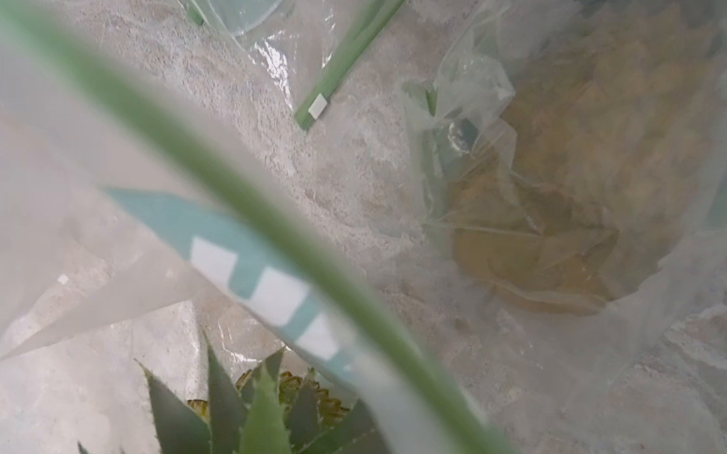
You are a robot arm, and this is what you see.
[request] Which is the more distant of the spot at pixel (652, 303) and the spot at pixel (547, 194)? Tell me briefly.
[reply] The spot at pixel (652, 303) lies farther out.
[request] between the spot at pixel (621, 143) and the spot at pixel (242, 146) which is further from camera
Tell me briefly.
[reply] The more distant is the spot at pixel (242, 146).
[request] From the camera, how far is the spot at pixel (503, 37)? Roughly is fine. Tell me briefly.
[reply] Around 30 centimetres.
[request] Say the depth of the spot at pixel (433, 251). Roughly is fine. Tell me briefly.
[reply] Roughly 36 centimetres.
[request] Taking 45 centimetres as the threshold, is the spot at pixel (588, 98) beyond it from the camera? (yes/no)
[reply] no
